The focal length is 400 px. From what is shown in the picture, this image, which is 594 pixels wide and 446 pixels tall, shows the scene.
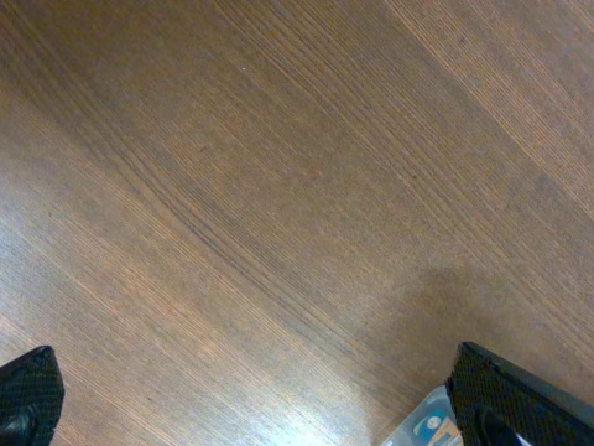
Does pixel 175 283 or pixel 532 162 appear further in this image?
pixel 532 162

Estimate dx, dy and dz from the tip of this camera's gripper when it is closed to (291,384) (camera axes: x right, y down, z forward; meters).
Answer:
(0.004, 0.126, 0.304)

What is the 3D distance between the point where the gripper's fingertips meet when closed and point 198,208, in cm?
28.7

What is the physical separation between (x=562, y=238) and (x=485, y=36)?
0.692 feet

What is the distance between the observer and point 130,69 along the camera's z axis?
1.129 feet

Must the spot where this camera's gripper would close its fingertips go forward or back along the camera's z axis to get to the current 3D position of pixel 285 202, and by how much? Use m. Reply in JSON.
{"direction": "forward", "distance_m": 0.282}

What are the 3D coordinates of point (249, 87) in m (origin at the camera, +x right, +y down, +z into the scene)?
(-0.044, -0.123, 0.361)

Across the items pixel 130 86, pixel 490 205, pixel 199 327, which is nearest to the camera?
pixel 130 86

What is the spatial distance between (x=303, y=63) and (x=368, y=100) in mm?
68

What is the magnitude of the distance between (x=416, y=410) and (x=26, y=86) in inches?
19.03

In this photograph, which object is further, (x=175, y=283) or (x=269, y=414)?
(x=269, y=414)

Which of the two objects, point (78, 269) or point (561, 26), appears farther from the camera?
point (561, 26)

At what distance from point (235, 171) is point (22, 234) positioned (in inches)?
8.04

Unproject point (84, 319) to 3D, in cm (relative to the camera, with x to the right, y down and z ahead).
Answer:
(-20.1, 9.1, 36.2)

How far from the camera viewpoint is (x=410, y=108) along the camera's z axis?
385mm

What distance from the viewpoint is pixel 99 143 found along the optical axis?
0.35 m

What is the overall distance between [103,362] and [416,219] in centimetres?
33.1

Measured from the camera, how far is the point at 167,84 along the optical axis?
0.35 m

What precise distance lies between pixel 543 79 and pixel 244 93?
0.932ft

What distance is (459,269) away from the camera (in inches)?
16.12

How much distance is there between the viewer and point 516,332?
0.43m

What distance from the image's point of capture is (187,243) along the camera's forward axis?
0.37 m

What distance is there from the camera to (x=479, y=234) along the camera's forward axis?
409 mm

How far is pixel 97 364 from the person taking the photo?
1.209 ft

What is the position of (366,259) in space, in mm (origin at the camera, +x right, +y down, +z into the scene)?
(66, 35, 395)

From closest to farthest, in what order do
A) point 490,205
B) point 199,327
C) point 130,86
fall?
point 130,86
point 199,327
point 490,205

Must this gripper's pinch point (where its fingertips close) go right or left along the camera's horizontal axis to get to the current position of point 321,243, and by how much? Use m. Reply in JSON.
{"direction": "right", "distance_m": 0.032}
